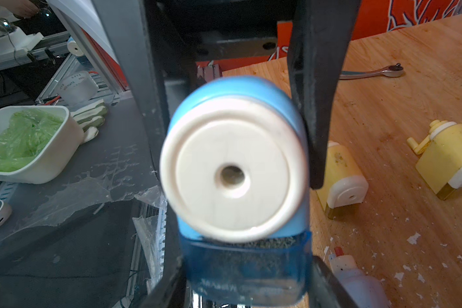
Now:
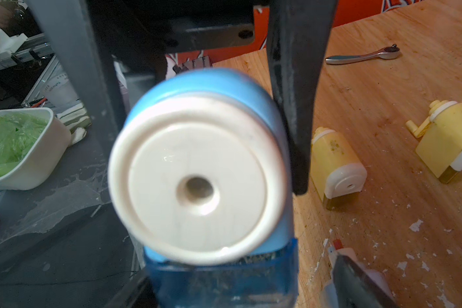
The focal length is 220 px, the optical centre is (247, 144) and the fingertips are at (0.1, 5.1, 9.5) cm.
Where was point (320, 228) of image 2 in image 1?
[321, 236]
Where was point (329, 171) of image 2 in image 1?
[332, 181]
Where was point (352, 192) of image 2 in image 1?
[353, 203]
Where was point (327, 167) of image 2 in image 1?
[330, 177]
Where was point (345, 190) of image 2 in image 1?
[346, 201]
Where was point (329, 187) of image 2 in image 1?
[332, 197]
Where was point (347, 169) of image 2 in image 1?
[350, 181]
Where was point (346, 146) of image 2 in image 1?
[349, 158]
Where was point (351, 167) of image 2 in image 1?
[353, 179]
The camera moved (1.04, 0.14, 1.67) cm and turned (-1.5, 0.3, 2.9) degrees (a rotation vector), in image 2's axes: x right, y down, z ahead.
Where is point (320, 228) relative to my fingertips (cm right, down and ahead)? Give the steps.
Match in image 1: (321, 236)
Lens distortion: small
Without the rotation = (321, 236) rotated by (1.5, -0.3, -2.9) degrees = (323, 225)
Shift in x = 323 − 320 = 3 px, too small to triangulate
Depth ≈ 30.0 cm
Right of the camera ≈ 9.9 cm
Down from the camera ≈ 10.8 cm
Offset = (right, down, depth) − fingertips = (9.9, 10.8, 30.0) − (0.1, 5.1, 9.5) = (9.8, 5.7, 20.5) cm
Between the fingers? no
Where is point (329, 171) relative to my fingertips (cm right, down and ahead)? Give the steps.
Match in image 1: (332, 181)
Lens distortion: small
Without the rotation = (332, 181) rotated by (1.5, -0.3, -2.9) degrees = (332, 171)
Shift in x = 332 − 329 = 3 px, too small to triangulate
Depth ≈ 26.4 cm
Right of the camera ≈ 9.8 cm
Down from the camera ≈ 3.0 cm
Offset = (right, down, depth) − fingertips = (9.8, 3.0, 26.4) − (0.1, 5.1, 9.5) = (9.7, -2.1, 16.9) cm
Between the fingers? no
